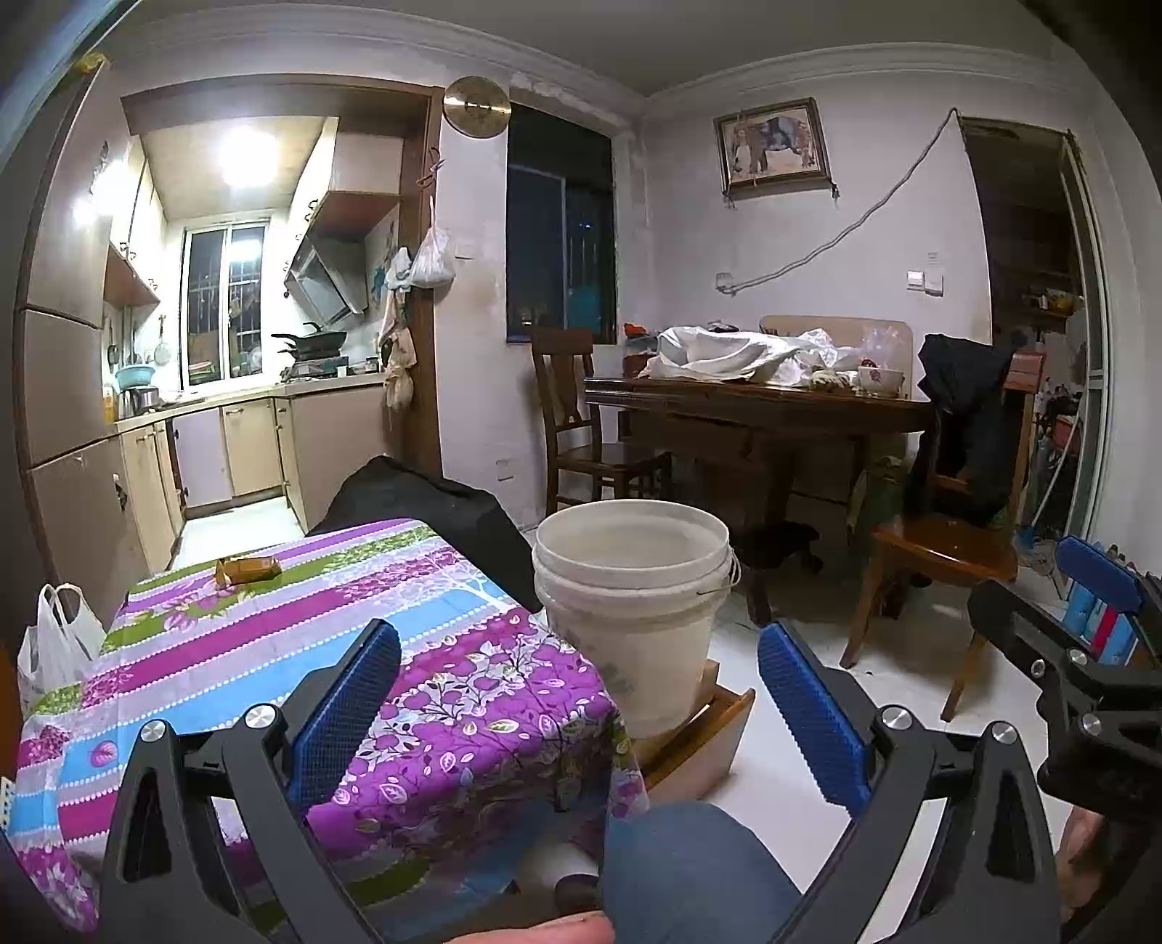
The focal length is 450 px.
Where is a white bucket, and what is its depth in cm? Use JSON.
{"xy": [635, 578], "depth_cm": 44.8}
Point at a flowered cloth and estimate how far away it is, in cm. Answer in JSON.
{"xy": [498, 735], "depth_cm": 31.4}
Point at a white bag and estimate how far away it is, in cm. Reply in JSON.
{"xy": [433, 266], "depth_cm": 150.1}
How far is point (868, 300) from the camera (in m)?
1.515
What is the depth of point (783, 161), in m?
1.539
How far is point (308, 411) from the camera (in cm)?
159.6
